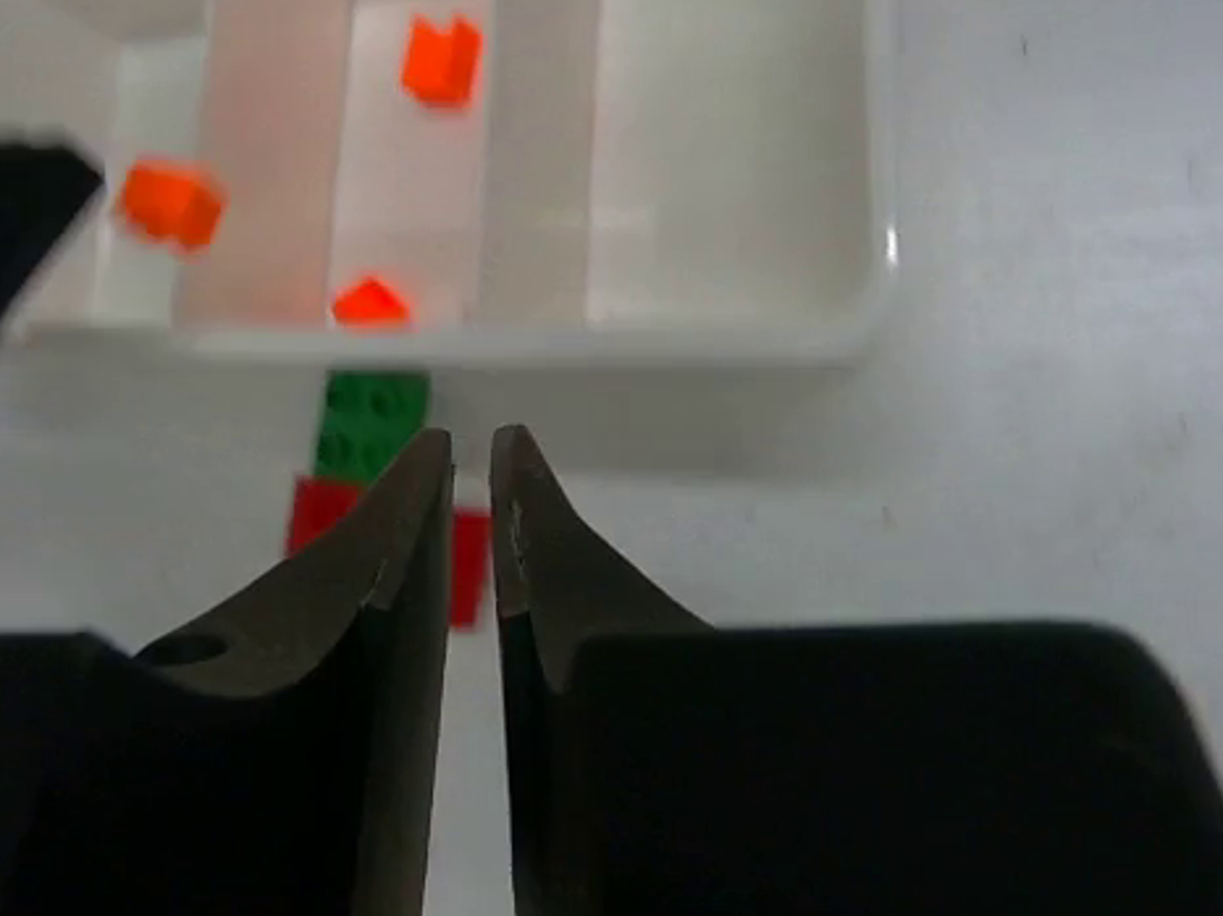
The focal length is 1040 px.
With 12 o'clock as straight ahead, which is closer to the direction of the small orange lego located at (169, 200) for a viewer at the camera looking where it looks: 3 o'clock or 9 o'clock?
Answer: 9 o'clock
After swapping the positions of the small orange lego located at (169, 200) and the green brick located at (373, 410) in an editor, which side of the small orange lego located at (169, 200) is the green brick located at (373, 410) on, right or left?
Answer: left
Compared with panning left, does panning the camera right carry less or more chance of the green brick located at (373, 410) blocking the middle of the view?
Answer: less
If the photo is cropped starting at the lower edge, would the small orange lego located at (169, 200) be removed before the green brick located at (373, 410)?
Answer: no
